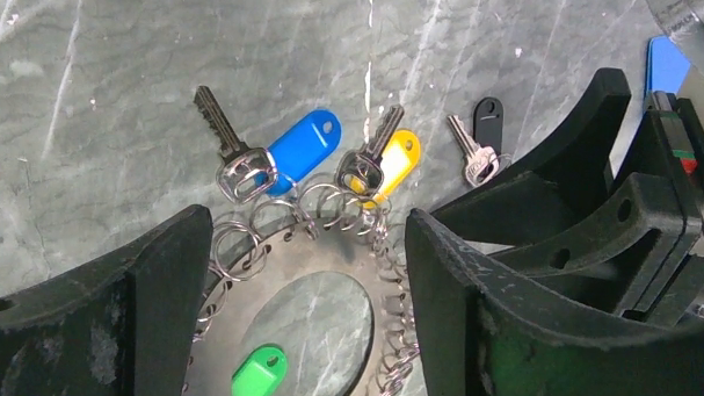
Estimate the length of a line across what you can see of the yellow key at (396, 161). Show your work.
True size ≈ 4.6 cm
Edges: (368, 207), (414, 134)
Size in the image = √((414 − 368)² + (207 − 134)²) = 86 px
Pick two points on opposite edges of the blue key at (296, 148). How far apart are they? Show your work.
True size ≈ 2.1 cm
Edges: (284, 134), (314, 168)
Size in the image = √((314 − 284)² + (168 − 134)²) = 45 px
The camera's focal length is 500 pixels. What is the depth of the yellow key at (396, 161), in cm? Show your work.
Distance = focal length × true size ÷ size in the image = 500 × 4.6 ÷ 86 = 26.7 cm
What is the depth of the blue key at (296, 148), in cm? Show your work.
Distance = focal length × true size ÷ size in the image = 500 × 2.1 ÷ 45 = 23.3 cm
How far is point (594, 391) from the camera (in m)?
0.050
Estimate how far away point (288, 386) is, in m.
0.252
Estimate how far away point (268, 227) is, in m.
0.228
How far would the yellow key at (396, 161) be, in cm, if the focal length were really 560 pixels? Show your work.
Distance = focal length × true size ÷ size in the image = 560 × 4.6 ÷ 86 = 30.0 cm
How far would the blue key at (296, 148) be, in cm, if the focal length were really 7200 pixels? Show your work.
Distance = focal length × true size ÷ size in the image = 7200 × 2.1 ÷ 45 = 336.0 cm
